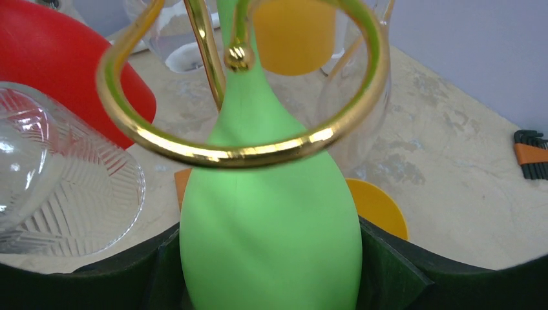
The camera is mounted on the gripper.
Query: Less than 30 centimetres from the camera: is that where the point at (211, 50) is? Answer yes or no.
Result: Yes
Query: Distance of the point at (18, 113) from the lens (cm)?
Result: Roughly 11.0 centimetres
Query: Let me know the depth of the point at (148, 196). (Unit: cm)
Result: Roughly 40.0 centimetres
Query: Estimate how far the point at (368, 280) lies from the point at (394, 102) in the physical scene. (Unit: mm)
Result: Roughly 415 millimetres
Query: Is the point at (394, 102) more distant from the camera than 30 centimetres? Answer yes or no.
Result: Yes
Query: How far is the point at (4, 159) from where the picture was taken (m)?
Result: Roughly 0.101 metres
